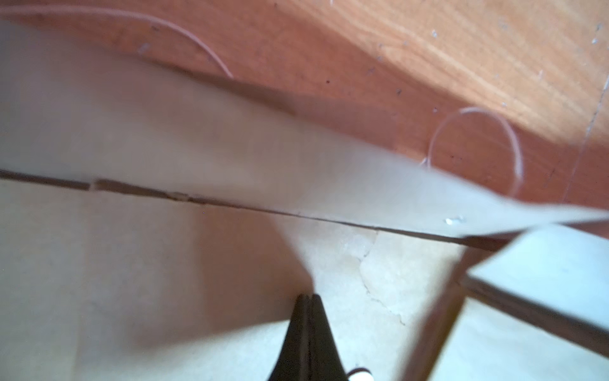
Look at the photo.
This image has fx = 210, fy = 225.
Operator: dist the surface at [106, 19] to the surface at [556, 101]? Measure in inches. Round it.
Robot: Approximately 8 inches.
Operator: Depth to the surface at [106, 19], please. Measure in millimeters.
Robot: About 62 millimeters.
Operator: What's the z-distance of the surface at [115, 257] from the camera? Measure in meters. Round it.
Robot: Its depth is about 0.07 meters.
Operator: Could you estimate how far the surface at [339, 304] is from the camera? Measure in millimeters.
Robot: About 101 millimeters.
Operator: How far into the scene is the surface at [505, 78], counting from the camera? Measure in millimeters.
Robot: Close to 109 millimeters.
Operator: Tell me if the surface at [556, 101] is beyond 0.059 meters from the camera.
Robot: yep
